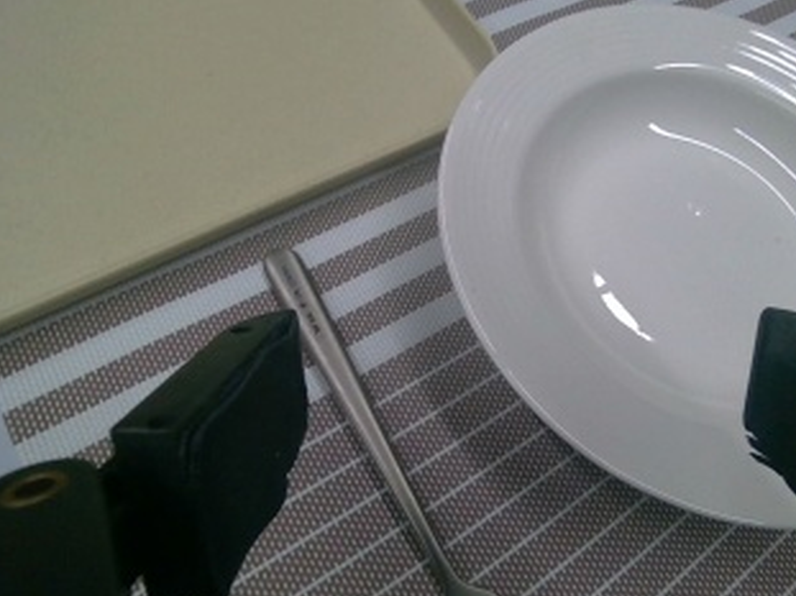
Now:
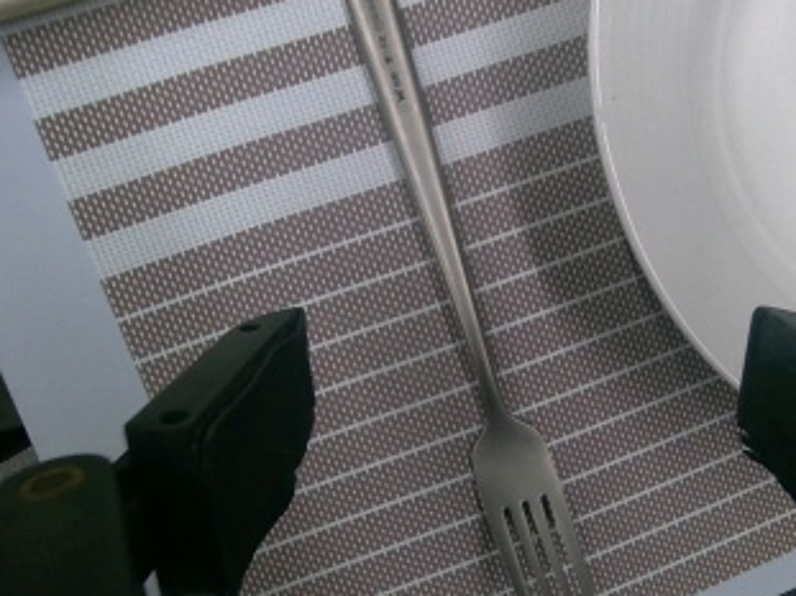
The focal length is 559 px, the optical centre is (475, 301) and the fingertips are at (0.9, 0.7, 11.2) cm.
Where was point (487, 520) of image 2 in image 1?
out of view
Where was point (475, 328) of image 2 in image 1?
[414, 507]
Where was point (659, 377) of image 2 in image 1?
[591, 513]
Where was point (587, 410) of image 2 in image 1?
[536, 562]
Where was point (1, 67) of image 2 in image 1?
out of view
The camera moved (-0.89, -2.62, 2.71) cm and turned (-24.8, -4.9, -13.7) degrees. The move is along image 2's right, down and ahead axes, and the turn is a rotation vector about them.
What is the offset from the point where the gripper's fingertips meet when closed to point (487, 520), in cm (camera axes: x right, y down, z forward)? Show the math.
Same point in image 1: out of view, so can't triangulate
Estimated depth ~ 16.4 cm
Right of the camera = (x - centre x) * depth / focal length = (487 - 475) * 16.4 / 559 = 0.4 cm
Down from the camera = (y - centre y) * depth / focal length = (520 - 301) * 16.4 / 559 = 6.4 cm
From the fingertips = (right, down, depth) - fingertips = (0.4, 6.4, 16.4) - (0.9, 0.7, 11.2) = (-0.5, 5.7, 5.2) cm
If I closed now, would that point be between the fingertips? no
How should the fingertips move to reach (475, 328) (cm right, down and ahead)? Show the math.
Same point in image 1: (414, 507)
Lens distortion: small
Corrected for the turn = (414, 507) rotated by (24.8, 4.9, 13.7) degrees = (448, 245)
Disparity in y = 245 - 328 = -83 px
Pixels from centre = 245 - 301 = -56 px
Depth = (focal length * move down - pixels from centre * move ahead) / disparity = (559 * (-2.62) - (-56) * 2.71) / (-83) = (-1464.58 - (-151.76)) / (-83) = -1312.82 / (-83) = 15.8 cm
Right of the camera = (x - centre x) * depth / focal length = (475 - 475) * 15.8 / 559 = 0.0 cm
Down from the camera = (y - centre y) * depth / focal length = (328 - 301) * 15.8 / 559 = 0.8 cm
From the fingertips = (right, down, depth) - fingertips = (0.0, 0.8, 15.8) - (0.9, 0.7, 11.2) = (-0.9, 0.1, 4.6) cm
If I closed now, would that point be between the fingertips? no
